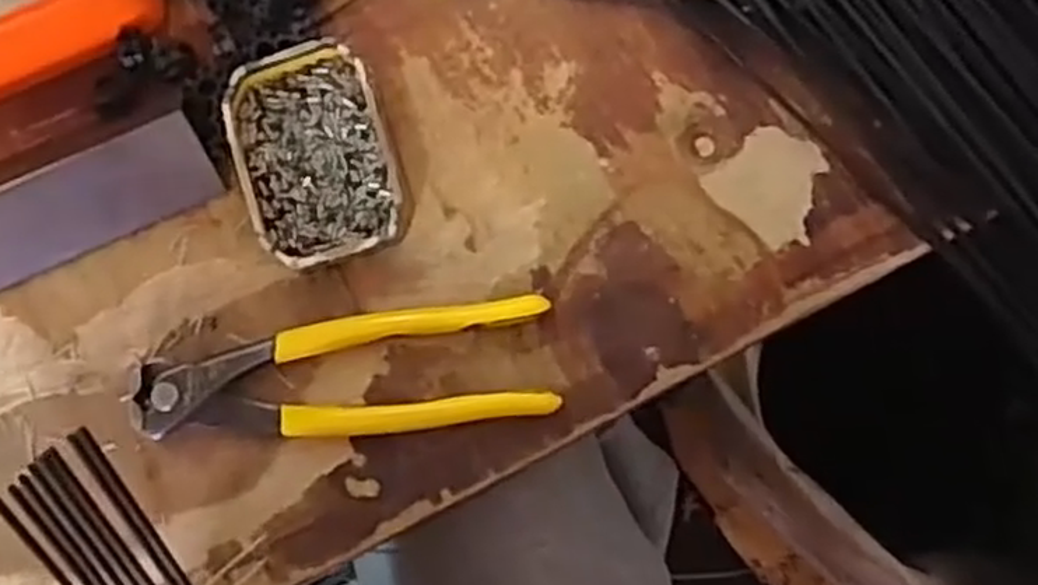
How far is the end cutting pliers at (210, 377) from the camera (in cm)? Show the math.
Edge pixels: (149, 363), (538, 314)
Physical size across the view ≈ 15.6 cm
Apparent size = √((538 - 149)² + (363 - 314)²) = 392 px
Focal length ≈ 970 px
Distance from the camera = focal length × physical size / apparent size = 970 × 15.6 / 392 = 38.6 cm
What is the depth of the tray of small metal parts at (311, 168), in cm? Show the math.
Edge pixels: (279, 52), (347, 256)
Physical size across the view ≈ 8.9 cm
Apparent size = √((347 - 279)² + (256 - 52)²) = 215 px
Distance from the camera = focal length × physical size / apparent size = 970 × 8.9 / 215 = 40.2 cm
